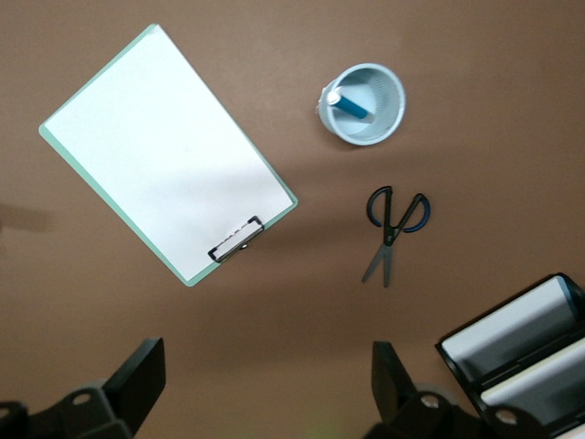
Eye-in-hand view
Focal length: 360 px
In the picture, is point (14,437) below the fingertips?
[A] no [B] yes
B
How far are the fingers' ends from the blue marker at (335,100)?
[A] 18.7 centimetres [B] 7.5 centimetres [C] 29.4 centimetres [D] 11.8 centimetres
C
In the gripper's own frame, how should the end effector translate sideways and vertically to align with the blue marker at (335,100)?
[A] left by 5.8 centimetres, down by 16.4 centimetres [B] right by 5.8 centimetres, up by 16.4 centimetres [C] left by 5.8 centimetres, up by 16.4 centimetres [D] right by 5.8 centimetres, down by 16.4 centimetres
B
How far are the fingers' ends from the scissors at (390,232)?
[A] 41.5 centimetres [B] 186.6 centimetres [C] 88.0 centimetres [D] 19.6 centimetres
A
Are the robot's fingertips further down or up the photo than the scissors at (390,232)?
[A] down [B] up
A
